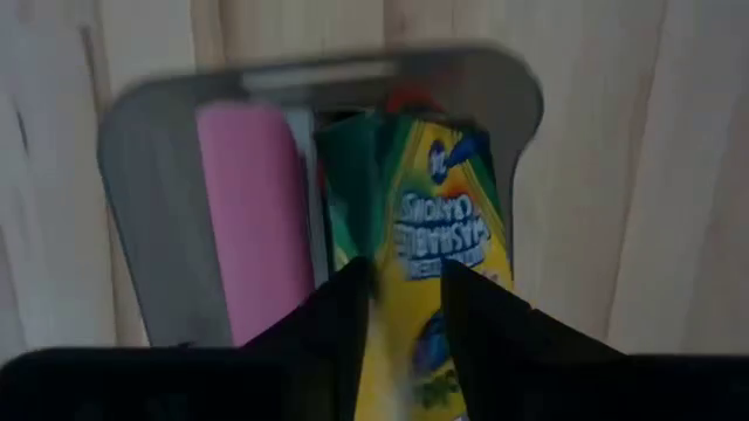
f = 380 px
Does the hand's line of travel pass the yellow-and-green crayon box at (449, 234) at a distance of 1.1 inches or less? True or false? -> True.
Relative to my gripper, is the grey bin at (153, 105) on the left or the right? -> Left.
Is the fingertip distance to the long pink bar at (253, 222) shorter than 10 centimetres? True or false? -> True.
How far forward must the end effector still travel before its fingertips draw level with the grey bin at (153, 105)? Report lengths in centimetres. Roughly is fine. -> 10 centimetres.
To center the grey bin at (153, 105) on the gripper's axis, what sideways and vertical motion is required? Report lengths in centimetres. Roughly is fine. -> Left: 12 centimetres; up: 4 centimetres.
